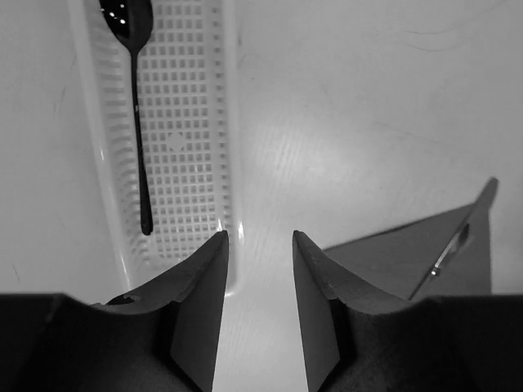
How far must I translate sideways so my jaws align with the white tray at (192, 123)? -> Left 5.9 cm
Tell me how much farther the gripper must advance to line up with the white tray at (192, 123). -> 14.3 cm
